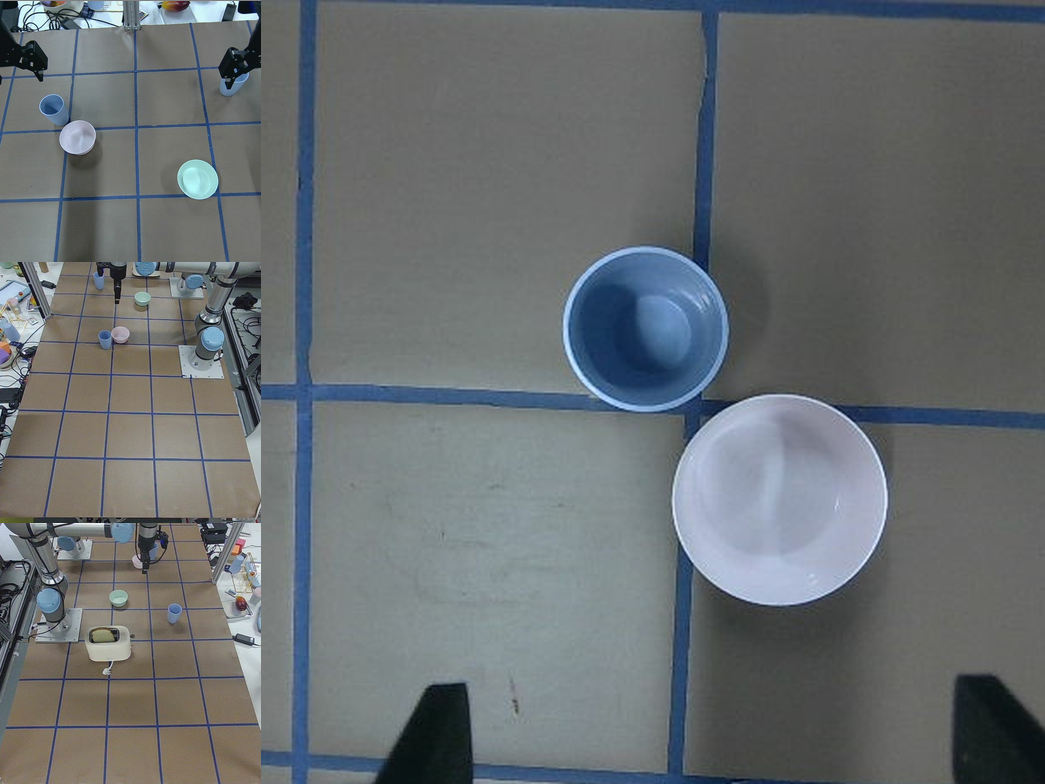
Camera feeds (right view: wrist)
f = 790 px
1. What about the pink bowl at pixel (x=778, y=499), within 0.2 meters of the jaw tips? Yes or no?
No.
